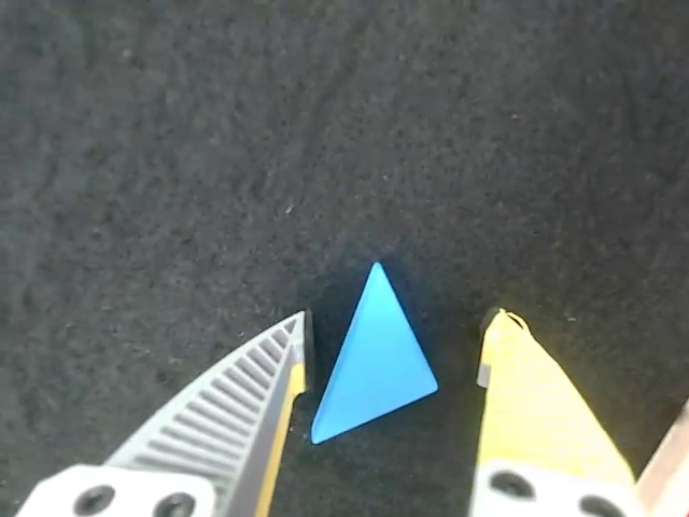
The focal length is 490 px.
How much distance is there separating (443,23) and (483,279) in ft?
0.20

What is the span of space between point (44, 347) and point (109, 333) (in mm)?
18

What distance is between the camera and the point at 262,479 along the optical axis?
87mm

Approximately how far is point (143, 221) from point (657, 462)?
157 millimetres

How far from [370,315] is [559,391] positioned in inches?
1.73

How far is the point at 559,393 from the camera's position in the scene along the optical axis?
0.313 feet

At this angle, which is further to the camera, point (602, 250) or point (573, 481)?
point (602, 250)

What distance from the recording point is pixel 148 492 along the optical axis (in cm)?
7.0

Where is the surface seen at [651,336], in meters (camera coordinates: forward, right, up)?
(0.130, 0.085, -0.022)

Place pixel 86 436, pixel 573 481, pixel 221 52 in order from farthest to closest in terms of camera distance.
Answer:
pixel 86 436
pixel 221 52
pixel 573 481

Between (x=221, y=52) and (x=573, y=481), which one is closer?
(x=573, y=481)

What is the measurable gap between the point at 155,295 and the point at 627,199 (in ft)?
0.39

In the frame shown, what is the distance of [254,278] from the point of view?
0.401ft

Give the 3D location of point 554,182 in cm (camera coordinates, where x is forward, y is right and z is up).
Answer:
(11.8, 5.3, 1.7)

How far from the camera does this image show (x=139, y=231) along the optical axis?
0.12 meters

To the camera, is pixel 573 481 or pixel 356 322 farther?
pixel 356 322

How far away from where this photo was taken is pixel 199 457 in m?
0.08

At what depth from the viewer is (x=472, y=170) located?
4.58 inches

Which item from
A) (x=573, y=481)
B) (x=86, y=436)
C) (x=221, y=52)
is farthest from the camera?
(x=86, y=436)

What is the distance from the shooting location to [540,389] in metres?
0.10

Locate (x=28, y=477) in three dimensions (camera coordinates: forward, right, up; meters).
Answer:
(0.139, -0.087, -0.064)

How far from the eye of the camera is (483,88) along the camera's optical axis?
0.11m

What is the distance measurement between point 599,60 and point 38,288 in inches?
5.65
